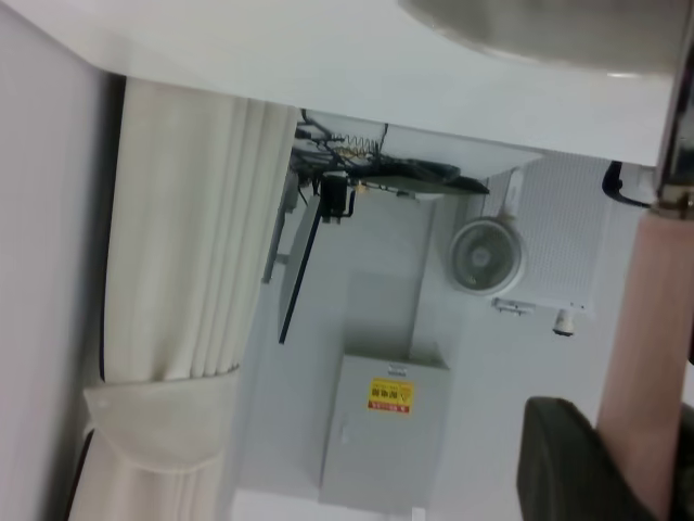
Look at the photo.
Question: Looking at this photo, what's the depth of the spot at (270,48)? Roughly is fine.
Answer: 0.5 m or so.

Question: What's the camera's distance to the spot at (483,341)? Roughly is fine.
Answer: Looks like 3.0 m.

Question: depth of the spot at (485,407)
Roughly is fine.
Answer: The spot at (485,407) sits about 3.1 m away.

